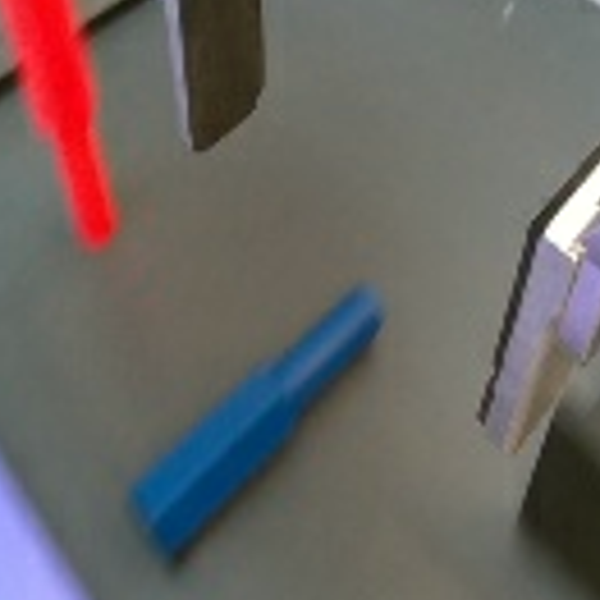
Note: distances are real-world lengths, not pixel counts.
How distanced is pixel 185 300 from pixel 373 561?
0.356ft

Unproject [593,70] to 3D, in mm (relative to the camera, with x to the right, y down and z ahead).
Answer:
(139, -81, 345)

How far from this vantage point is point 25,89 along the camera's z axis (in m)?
0.351

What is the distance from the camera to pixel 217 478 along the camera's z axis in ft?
0.738

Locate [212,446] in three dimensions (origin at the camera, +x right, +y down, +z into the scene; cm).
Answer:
(-2.7, 3.5, 22.5)

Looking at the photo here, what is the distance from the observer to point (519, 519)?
0.754 feet

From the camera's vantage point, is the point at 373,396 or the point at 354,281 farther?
the point at 354,281

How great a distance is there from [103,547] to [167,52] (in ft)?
0.657

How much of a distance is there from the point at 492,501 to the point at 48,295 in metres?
0.179

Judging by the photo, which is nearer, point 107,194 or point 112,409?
point 112,409

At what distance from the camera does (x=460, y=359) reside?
0.264 meters

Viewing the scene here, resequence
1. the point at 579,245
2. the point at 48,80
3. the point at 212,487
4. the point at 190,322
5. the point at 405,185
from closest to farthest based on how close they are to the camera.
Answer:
the point at 579,245
the point at 212,487
the point at 48,80
the point at 190,322
the point at 405,185

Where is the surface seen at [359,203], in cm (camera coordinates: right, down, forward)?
(2.5, -3.0, 30.6)

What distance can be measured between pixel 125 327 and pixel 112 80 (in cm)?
11.7

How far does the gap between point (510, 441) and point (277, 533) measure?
115 millimetres

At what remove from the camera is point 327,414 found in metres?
0.254

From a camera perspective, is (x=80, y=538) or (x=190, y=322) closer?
(x=80, y=538)

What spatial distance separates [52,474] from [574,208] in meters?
0.193

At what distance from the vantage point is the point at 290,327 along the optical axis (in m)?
0.274

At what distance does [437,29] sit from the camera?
0.364m

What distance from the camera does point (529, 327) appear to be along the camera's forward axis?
12.0 cm

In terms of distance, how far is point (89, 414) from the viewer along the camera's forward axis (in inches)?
10.12

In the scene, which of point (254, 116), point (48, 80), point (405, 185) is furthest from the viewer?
point (254, 116)
